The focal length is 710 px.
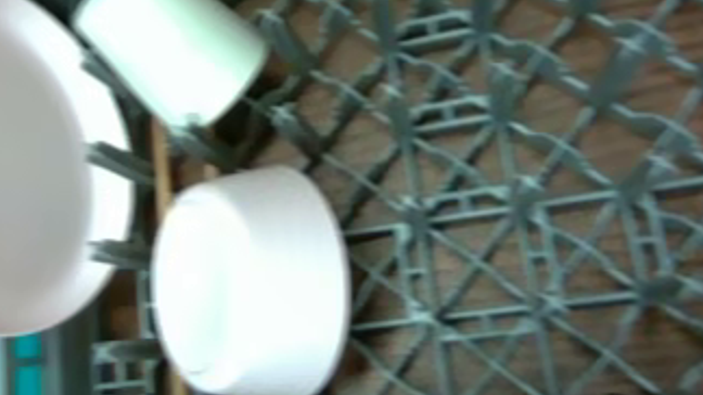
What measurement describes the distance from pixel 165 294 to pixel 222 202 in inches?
2.34

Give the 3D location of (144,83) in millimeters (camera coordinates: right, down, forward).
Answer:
(-109, -60, 359)

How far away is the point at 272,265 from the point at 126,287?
17.1 cm

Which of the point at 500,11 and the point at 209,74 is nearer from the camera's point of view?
the point at 209,74

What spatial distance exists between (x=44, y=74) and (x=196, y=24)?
10.8 centimetres

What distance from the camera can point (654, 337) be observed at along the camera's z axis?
37.6cm

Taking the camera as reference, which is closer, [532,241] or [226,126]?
[532,241]

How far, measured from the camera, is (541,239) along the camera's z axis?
39.2cm

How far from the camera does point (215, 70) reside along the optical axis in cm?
35.3

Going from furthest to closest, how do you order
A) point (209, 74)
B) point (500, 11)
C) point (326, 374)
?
point (500, 11), point (209, 74), point (326, 374)

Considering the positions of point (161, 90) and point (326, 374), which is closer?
point (326, 374)

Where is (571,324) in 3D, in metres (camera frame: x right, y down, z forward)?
(0.110, 0.064, 0.381)

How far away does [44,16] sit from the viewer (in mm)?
374

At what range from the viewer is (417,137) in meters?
0.407

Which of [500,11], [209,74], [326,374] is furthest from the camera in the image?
[500,11]

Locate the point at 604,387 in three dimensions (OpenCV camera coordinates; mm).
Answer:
(123, 94, 375)

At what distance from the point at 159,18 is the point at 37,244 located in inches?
5.51

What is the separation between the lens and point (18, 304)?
33.6 cm

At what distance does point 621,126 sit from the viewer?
0.398m

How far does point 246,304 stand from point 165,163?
0.489 feet

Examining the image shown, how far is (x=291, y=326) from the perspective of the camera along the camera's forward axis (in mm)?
302

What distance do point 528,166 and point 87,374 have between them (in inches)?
10.94

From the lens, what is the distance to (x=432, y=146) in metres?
0.408
